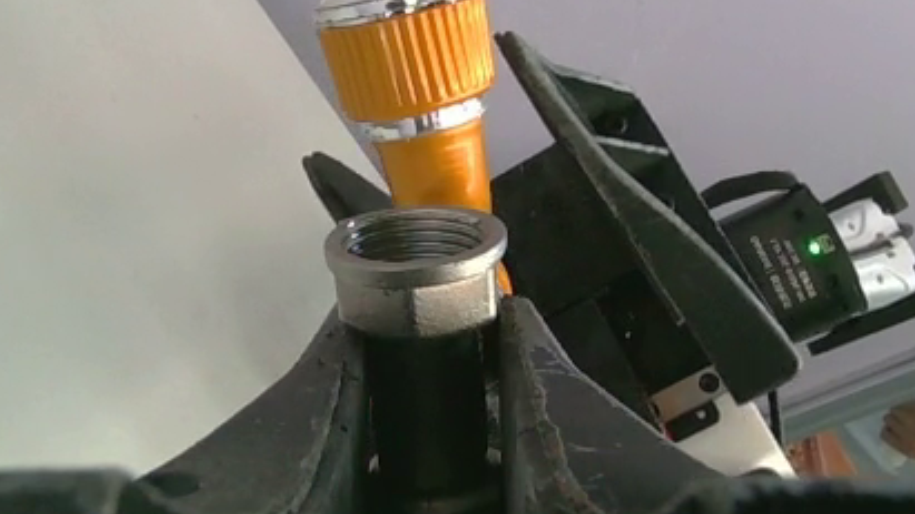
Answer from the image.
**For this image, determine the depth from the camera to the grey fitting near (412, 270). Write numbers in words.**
twelve centimetres

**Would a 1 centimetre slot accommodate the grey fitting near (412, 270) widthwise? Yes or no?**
no

